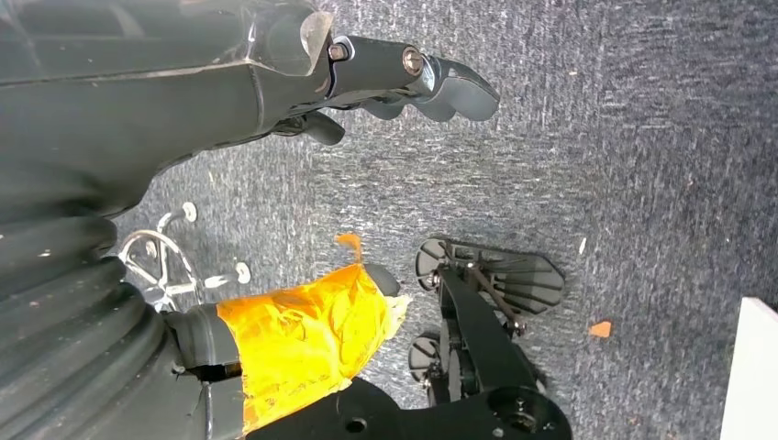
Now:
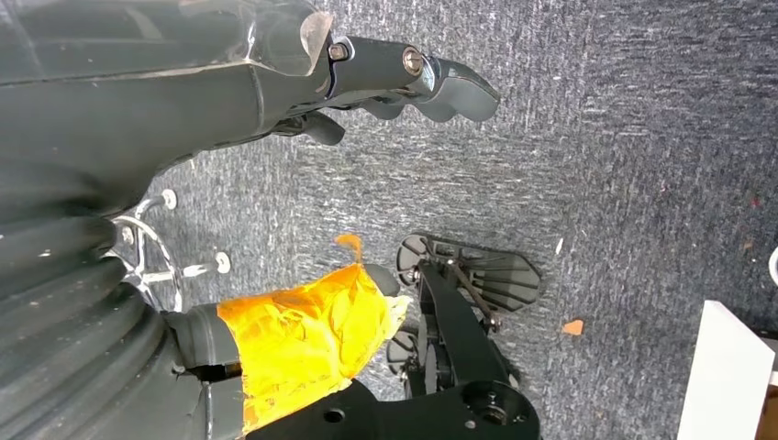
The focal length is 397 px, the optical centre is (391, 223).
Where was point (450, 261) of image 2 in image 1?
[469, 265]
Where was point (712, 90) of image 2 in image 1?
[739, 77]
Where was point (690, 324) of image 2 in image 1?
[727, 323]
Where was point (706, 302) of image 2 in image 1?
[744, 300]
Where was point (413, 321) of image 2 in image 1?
[434, 326]
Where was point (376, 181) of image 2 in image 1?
[392, 186]
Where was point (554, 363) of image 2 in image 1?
[582, 367]
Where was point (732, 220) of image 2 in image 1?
[768, 212]
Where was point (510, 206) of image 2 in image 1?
[530, 206]
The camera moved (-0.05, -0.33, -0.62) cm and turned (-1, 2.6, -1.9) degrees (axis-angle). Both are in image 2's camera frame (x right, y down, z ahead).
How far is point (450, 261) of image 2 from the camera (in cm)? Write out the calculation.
In image 1: (469, 265)
Lens distortion: small
Without the rotation = (469, 265) rotated by (1, -2.6, 1.9) degrees = (449, 260)
Parallax in x = 449 - 450 = -1 px, too small to triangulate
Depth by eye ≈ 62.6 cm
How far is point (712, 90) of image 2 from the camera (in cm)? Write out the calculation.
In image 1: (739, 77)
Lens distortion: small
Without the rotation = (739, 77) rotated by (1, -2.6, 1.9) degrees = (715, 86)
Parallax in y = 86 - 90 = -4 px, too small to triangulate
Depth by eye ≈ 50.8 cm
